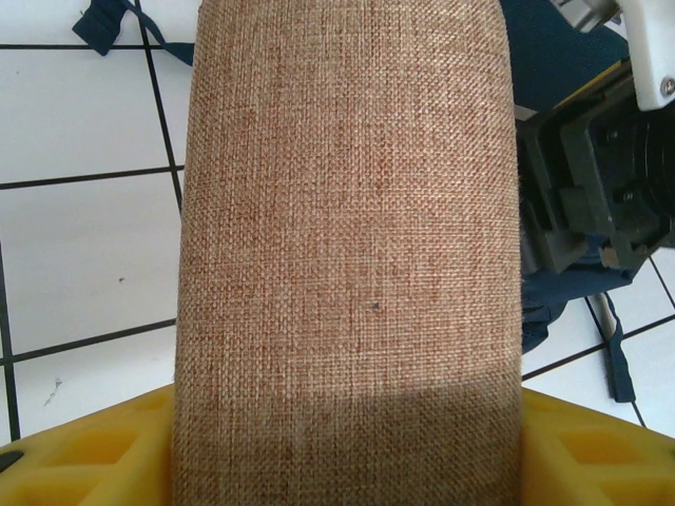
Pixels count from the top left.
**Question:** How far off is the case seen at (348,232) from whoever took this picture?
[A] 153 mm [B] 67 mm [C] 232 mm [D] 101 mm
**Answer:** B

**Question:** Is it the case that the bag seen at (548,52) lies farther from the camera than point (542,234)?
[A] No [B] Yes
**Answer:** B

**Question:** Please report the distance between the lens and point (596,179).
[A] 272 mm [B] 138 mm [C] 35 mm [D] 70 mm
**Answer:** B

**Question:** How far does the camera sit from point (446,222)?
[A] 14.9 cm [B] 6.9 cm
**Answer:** B

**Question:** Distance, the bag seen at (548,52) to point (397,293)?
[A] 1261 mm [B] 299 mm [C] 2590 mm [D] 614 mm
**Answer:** B

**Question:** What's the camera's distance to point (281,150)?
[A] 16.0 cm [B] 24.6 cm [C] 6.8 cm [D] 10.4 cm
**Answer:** C

